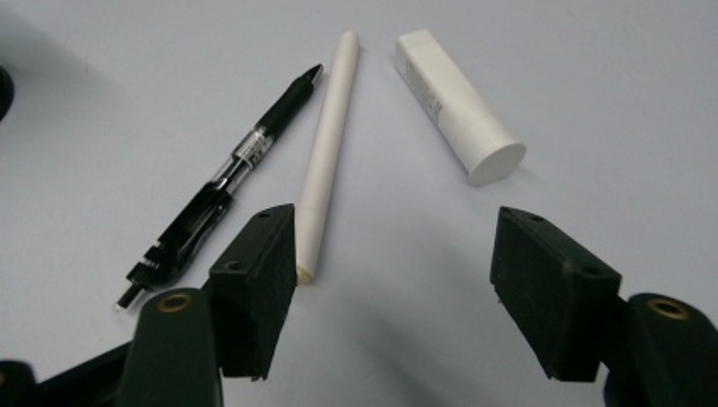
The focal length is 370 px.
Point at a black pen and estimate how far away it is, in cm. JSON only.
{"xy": [163, 265], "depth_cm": 14.4}
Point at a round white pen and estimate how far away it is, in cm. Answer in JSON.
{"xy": [312, 207], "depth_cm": 15.3}
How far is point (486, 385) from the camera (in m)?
0.13
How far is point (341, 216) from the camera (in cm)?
16.4
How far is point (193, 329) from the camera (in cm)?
6.0
